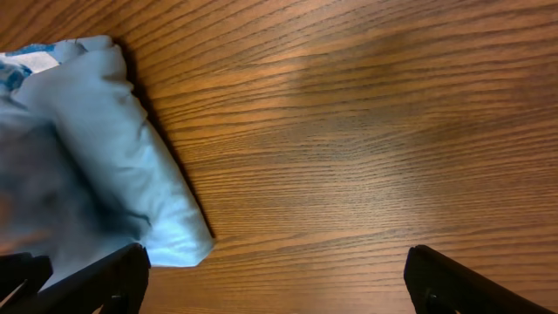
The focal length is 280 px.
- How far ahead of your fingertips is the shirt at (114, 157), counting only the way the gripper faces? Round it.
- Looking down the gripper's axis, the fingertips are behind the shirt at (114, 157) by 0.15 m.
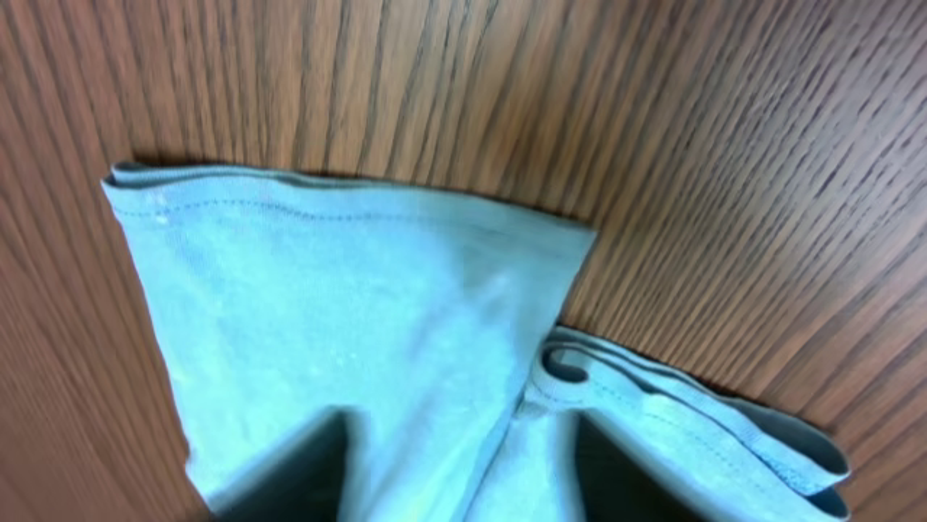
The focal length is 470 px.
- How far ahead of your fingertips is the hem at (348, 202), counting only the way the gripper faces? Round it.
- Looking down the gripper's axis, the fingertips are behind the hem at (348, 202) by 0.06 m.
